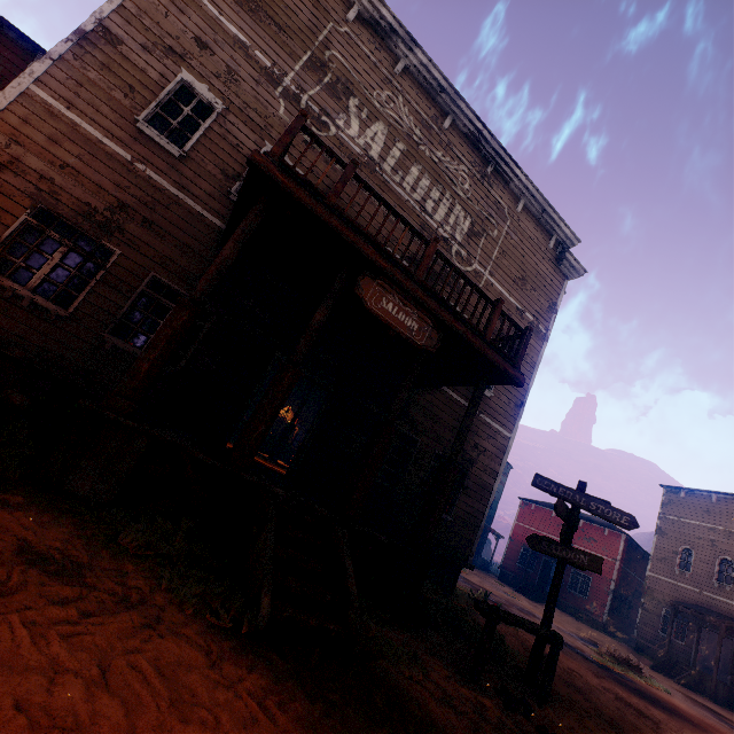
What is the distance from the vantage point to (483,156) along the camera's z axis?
11.9 metres

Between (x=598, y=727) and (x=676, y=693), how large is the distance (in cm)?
1431

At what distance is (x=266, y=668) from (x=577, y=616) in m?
29.9

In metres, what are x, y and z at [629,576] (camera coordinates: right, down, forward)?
(19.71, 15.75, 27.61)

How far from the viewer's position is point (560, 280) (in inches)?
531

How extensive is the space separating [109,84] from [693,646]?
114 ft

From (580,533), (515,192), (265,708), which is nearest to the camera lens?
(265,708)

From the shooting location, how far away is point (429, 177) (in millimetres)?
10742

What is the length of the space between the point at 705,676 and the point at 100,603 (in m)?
28.5

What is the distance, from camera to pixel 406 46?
33.8ft

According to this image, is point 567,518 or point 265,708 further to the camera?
point 567,518

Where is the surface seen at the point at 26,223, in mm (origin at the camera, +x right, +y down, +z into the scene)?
(-5863, -2482, 6328)

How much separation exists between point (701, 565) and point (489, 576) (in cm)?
1342

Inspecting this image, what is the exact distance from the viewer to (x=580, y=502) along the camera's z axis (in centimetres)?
660

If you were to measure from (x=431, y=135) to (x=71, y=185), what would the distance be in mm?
9137

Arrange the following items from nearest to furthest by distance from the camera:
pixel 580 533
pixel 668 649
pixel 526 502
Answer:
1. pixel 668 649
2. pixel 580 533
3. pixel 526 502

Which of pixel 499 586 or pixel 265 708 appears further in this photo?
pixel 499 586

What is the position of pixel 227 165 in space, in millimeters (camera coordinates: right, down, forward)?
(-3030, -4377, 7980)

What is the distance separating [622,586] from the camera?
88.0 feet

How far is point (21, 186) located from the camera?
6.29m

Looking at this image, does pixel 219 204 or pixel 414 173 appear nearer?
pixel 219 204

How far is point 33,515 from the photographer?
3.32 metres

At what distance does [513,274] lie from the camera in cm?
1229
